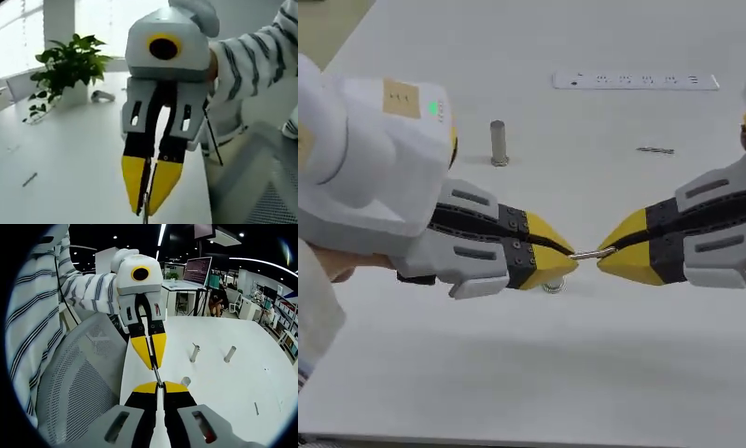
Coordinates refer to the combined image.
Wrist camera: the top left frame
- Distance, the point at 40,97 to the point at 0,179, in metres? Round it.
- The estimated distance from the point at 0,179 to the point at 40,97 is 0.47 metres.
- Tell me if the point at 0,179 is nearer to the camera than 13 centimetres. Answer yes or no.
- no
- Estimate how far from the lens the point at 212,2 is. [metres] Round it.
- Measured from the camera, the point at 212,2 is 1.93 metres away.
